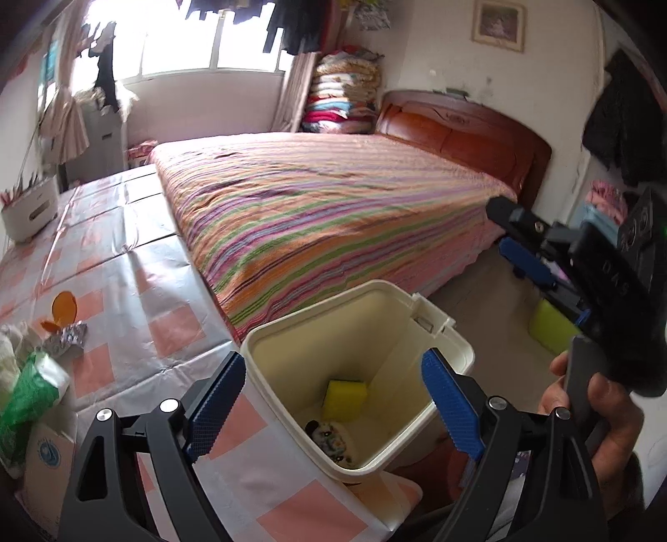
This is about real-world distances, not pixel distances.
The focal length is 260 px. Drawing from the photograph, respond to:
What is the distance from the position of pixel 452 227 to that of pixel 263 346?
2.344 ft

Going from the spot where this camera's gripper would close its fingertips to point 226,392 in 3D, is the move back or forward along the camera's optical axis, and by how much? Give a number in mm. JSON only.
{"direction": "back", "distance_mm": 41}

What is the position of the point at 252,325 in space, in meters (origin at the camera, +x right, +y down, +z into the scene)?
(-0.105, 0.056, 0.321)

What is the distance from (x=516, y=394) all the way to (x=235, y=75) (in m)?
3.28

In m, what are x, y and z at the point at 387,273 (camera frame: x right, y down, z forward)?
(0.123, -0.021, 0.568)

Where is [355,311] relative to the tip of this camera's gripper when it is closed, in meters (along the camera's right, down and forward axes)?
(0.028, 0.000, 0.185)

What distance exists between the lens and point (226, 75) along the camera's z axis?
70.33 inches

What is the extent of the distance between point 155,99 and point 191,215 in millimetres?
2312

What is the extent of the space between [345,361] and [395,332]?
82 millimetres

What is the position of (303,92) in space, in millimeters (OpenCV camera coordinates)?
(-323, -2045, 2175)

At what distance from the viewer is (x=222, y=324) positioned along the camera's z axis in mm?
247

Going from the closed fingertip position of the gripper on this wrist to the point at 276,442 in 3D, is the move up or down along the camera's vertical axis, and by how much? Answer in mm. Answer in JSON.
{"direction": "down", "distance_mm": 85}

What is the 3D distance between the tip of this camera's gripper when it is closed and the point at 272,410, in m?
0.10

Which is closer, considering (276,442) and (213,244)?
(276,442)

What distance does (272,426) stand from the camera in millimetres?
173

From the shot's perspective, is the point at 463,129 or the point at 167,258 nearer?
the point at 167,258

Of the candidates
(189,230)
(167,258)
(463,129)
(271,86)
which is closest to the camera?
(167,258)

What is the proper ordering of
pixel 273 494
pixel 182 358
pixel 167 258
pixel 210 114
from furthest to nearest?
1. pixel 210 114
2. pixel 167 258
3. pixel 182 358
4. pixel 273 494

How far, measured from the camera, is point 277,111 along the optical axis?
7.817ft

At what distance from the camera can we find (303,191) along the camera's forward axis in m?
0.53

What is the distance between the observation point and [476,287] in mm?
1226

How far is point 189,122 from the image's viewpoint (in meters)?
1.86

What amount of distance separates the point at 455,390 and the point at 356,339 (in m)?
0.26

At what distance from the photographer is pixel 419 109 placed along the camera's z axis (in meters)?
1.86

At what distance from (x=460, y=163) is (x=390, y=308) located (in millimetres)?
1946

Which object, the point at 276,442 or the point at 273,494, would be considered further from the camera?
the point at 276,442

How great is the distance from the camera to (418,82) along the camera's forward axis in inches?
69.78
